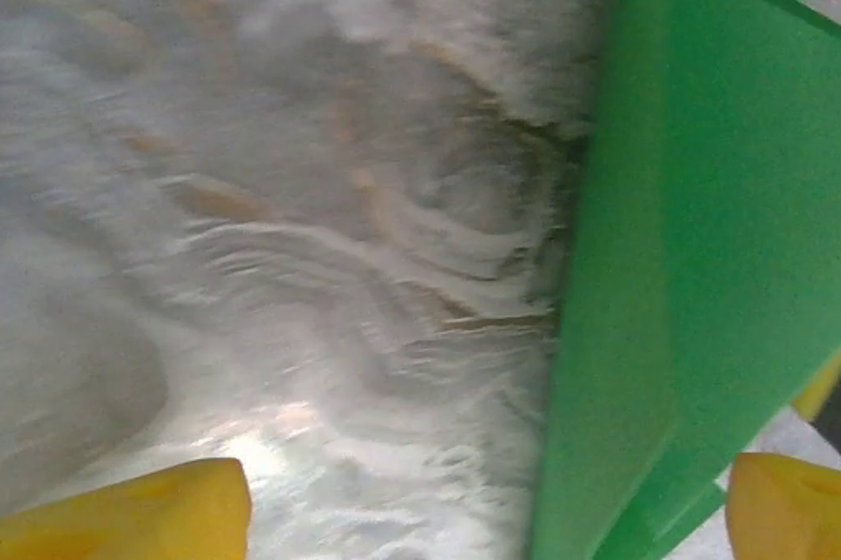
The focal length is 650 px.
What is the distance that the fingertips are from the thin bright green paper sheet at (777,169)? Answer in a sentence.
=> From the end effector fingertips to the thin bright green paper sheet at (777,169) it is 79 mm.
